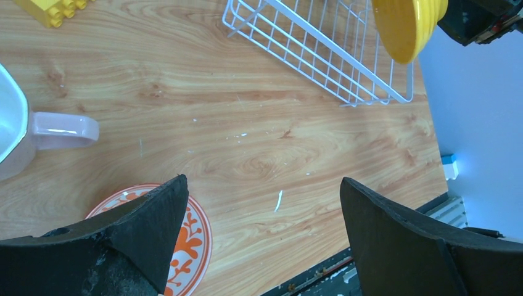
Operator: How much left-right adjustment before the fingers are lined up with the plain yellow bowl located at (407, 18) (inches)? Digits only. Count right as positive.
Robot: 6
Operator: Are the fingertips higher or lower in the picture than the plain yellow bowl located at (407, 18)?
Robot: lower
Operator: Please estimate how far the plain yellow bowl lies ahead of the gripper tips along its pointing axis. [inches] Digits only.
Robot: 8
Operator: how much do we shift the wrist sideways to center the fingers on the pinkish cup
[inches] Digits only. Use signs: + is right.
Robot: -6
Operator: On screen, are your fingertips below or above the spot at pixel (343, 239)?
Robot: above
